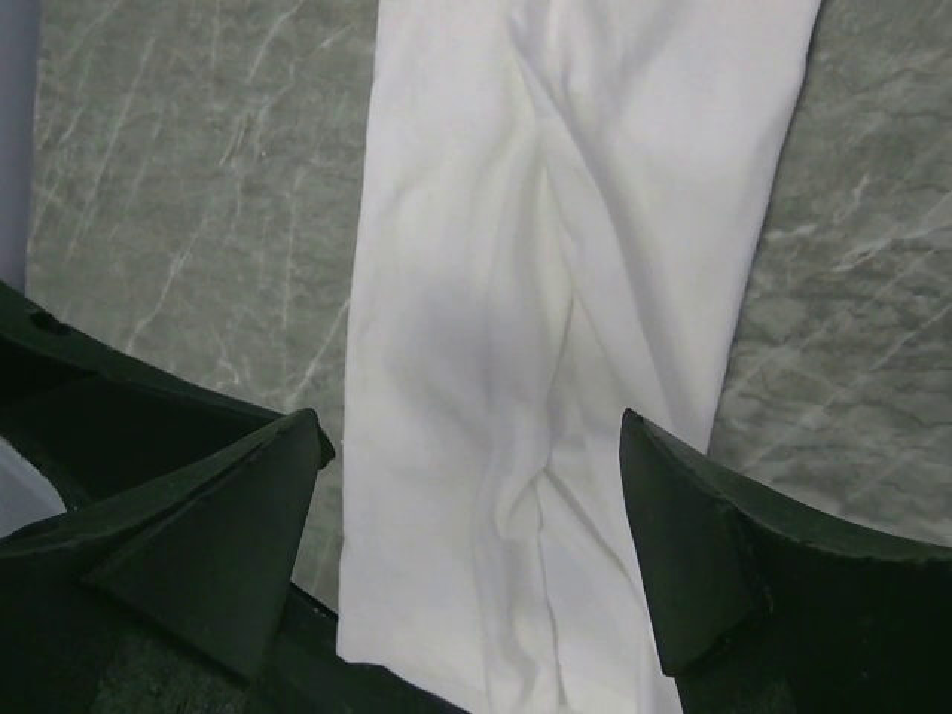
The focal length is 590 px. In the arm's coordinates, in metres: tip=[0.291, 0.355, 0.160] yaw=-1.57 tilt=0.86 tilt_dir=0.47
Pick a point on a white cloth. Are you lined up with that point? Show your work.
White cloth: at (573, 155)
Going straight down, the gripper lands at: (615, 361)
Error right in the image ≈ -0.016 m
Error up in the image ≈ 0.090 m
Image right, in the arm's axes = (cos(yaw), sin(yaw)) = (cos(-1.57), sin(-1.57)) = (0.001, -1.000)
Image up, in the arm's axes = (-sin(yaw), cos(yaw)) = (1.000, 0.001)
Move = error right × image right + error up × image up = -0.016 × (0.001, -1.000) + 0.090 × (1.000, 0.001) = (0.090, 0.016) m
Goal = tip + move = (0.291, 0.355) + (0.090, 0.016) = (0.381, 0.371) m
Distance to move = √(0.090² + 0.016²) = 0.091 m
Lined up (within 0.02 m)? 0.091 ≥ 0.02, so no
